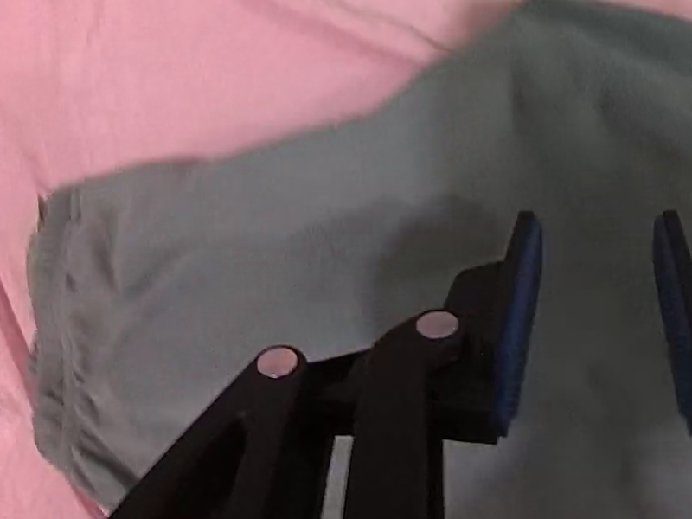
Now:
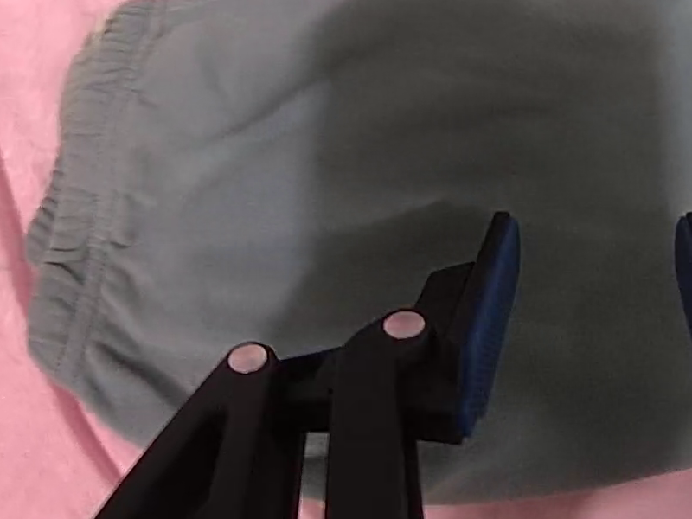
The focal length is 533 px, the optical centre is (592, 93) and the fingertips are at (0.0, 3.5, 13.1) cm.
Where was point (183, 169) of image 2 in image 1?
[108, 326]
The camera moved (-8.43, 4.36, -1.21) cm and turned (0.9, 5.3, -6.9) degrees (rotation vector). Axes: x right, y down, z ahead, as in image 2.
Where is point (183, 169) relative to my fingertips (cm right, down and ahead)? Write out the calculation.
Match in image 1: (108, 326)
Lens distortion: too large to triangulate
Depth by eye ~ 11.4 cm
Right of the camera ~ -11.3 cm
Down from the camera ~ 2.1 cm
From the fingertips = (right, down, depth) - fingertips = (-11.3, 2.1, 11.4) - (0.0, 3.5, 13.1) = (-11.3, -1.4, -1.7) cm
Between the fingers? no
